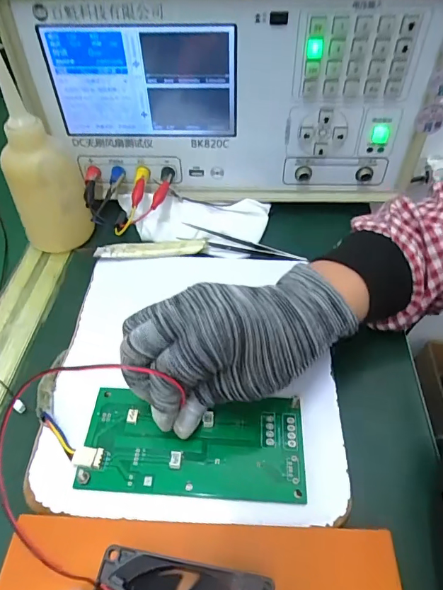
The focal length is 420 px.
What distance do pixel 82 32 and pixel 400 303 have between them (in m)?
0.382

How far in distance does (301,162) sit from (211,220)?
0.102m

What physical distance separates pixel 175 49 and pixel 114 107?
7.5 centimetres

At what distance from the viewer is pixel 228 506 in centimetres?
23.7

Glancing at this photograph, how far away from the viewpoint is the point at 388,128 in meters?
0.368

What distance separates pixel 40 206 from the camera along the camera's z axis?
0.366 meters

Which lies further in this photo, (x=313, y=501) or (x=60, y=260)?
(x=60, y=260)

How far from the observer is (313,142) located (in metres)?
0.382

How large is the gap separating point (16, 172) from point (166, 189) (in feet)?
0.419

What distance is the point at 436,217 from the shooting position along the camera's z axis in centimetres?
31.2

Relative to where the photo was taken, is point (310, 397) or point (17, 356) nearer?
point (310, 397)

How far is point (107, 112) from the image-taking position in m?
0.377

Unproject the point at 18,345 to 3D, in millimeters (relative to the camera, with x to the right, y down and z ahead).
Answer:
(-162, 40, 332)

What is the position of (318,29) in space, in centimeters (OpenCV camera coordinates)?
(7.3, -20.0, 31.3)

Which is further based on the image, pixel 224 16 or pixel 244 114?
pixel 244 114

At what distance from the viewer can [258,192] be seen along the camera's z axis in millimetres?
421

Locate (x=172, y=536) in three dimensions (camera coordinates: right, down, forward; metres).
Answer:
(-0.027, 0.131, 0.226)

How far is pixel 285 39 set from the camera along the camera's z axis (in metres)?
0.327

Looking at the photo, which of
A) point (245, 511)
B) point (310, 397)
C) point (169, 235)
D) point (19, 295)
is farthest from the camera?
point (169, 235)

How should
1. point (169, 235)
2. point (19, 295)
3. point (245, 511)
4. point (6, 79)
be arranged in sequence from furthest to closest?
point (169, 235) > point (19, 295) > point (6, 79) > point (245, 511)

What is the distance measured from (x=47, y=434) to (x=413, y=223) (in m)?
0.298

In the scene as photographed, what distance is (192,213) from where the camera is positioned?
41.3 cm

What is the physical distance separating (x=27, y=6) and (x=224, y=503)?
0.376 m
